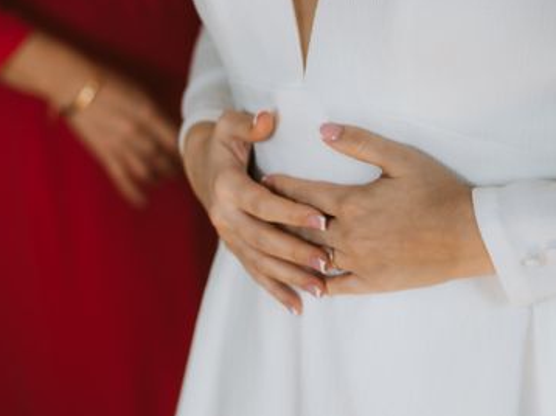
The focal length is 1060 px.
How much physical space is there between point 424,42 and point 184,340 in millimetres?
1049

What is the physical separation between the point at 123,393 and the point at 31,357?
0.50 ft

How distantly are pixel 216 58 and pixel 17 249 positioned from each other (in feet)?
2.02

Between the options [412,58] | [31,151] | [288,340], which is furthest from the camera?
[31,151]

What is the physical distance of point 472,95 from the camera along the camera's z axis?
796 millimetres

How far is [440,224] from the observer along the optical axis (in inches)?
31.1

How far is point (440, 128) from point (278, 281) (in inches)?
7.9

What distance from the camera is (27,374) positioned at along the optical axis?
168 centimetres

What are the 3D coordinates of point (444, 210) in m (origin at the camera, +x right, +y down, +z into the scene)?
(0.13, 0.00, 0.79)

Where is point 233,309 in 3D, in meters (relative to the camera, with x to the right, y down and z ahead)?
(-0.04, 0.10, 1.03)

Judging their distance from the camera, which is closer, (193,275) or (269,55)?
(269,55)

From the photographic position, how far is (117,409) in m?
1.70

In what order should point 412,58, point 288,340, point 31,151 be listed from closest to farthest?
point 412,58 < point 288,340 < point 31,151

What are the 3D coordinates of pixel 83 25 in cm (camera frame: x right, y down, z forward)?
(-28, -27, 156)

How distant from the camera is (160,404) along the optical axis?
173cm

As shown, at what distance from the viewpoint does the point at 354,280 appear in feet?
2.78

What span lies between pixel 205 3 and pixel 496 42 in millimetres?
301

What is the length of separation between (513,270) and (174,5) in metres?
0.95

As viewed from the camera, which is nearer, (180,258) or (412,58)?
(412,58)

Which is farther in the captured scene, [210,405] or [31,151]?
[31,151]

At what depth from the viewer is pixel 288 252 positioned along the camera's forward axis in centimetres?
87

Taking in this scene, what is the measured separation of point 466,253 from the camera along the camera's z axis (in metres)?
0.79

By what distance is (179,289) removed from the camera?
67.7 inches
